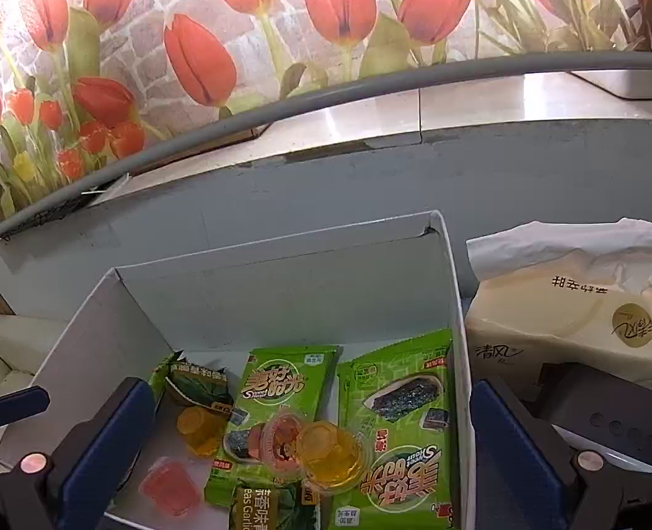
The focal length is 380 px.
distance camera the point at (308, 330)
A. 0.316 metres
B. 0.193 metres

A

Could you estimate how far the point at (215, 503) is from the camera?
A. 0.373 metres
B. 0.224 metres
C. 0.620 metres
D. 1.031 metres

B

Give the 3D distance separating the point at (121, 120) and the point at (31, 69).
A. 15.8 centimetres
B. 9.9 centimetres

A

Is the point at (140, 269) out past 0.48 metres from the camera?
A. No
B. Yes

A

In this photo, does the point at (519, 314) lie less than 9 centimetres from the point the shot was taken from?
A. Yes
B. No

B

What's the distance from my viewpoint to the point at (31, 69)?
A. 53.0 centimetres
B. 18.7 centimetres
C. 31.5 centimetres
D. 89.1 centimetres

C

